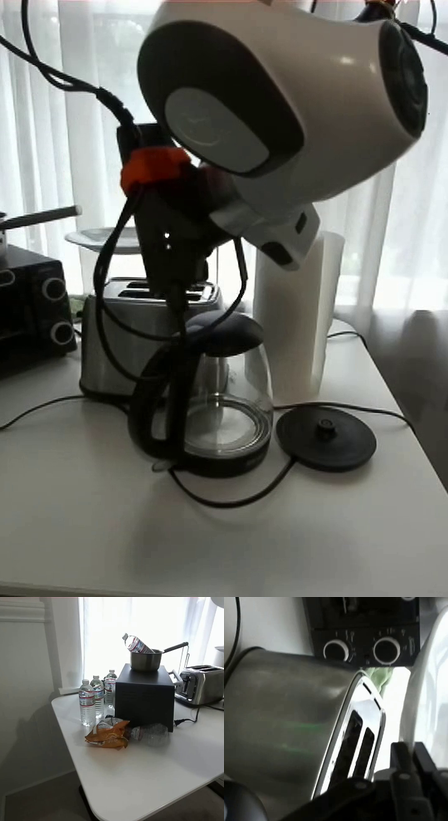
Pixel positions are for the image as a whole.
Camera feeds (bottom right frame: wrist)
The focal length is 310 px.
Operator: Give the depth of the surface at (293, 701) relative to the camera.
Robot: Around 373 millimeters.
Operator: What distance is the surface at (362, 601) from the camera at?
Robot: Around 512 millimeters.
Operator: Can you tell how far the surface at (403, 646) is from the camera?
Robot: Around 510 millimeters.
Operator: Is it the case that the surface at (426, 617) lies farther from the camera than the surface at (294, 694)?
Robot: Yes.
